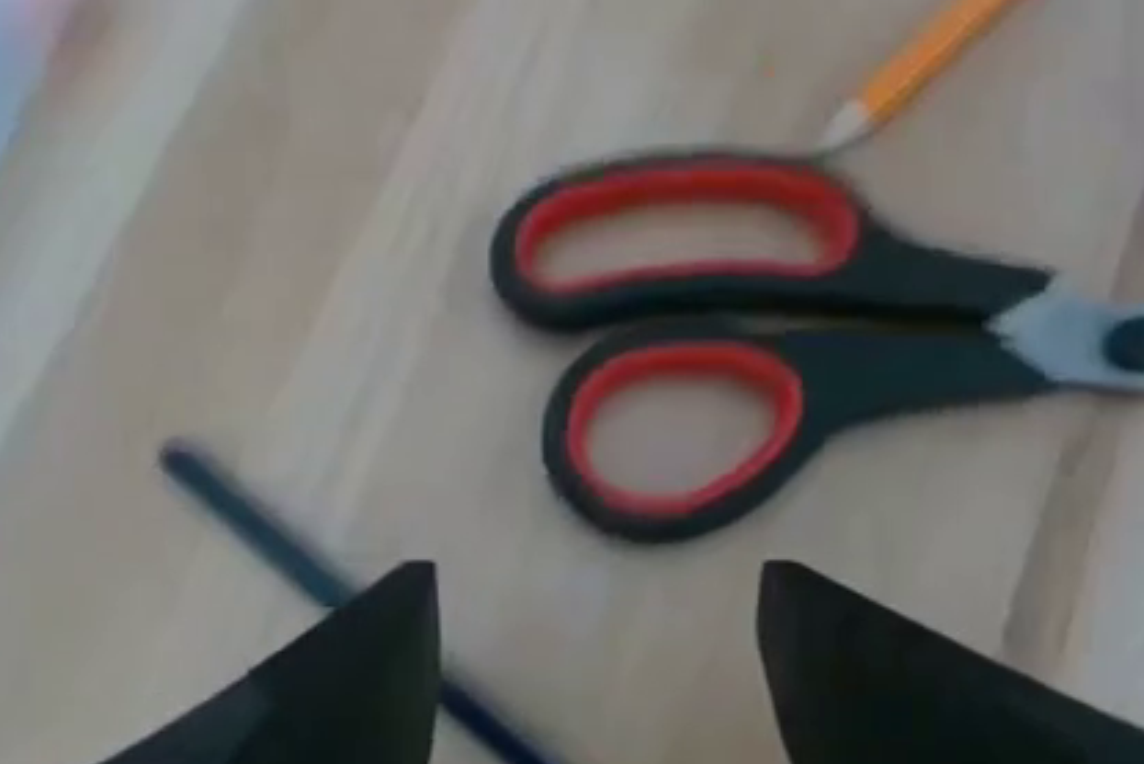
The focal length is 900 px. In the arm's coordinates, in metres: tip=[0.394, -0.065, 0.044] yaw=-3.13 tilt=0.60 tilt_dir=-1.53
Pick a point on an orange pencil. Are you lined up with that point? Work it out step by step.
Orange pencil: pixel (855, 122)
Going straight down, the gripper lands at: (586, 629)
Offset right in the picture ~ 0.054 m
Offset up in the picture ~ 0.098 m
Picture right, in the arm's axes = (cos(yaw), sin(yaw)) = (cos(-3.13), sin(-3.13)) = (-1.000, -0.012)
Picture up, in the arm's axes = (-sin(yaw), cos(yaw)) = (0.012, -1.000)
Move = offset right * picture right + offset up * picture up = 0.054 * (-1.000, -0.012) + 0.098 * (0.012, -1.000) = (-0.053, -0.099) m
New position = tip + move = (0.394, -0.065) + (-0.053, -0.099) = (0.341, -0.164) m
Distance to move = sqrt((-0.053)**2 + (-0.099)**2) = 0.112 m
Lined up (within 0.02 m)? 0.112 >= 0.02, so no
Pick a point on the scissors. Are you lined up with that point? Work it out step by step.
Scissors: pixel (1007, 340)
Going straight down, the gripper lands at: (586, 629)
Offset right in the picture ~ 0.077 m
Offset up in the picture ~ 0.050 m
Picture right, in the arm's axes = (cos(yaw), sin(yaw)) = (cos(-3.13), sin(-3.13)) = (-1.000, -0.012)
Picture up, in the arm's axes = (-sin(yaw), cos(yaw)) = (0.012, -1.000)
Move = offset right * picture right + offset up * picture up = 0.077 * (-1.000, -0.012) + 0.050 * (0.012, -1.000) = (-0.076, -0.051) m
New position = tip + move = (0.394, -0.065) + (-0.076, -0.051) = (0.318, -0.116) m
Distance to move = sqrt((-0.076)**2 + (-0.051)**2) = 0.092 m
Lined up (within 0.02 m)? 0.092 >= 0.02, so no
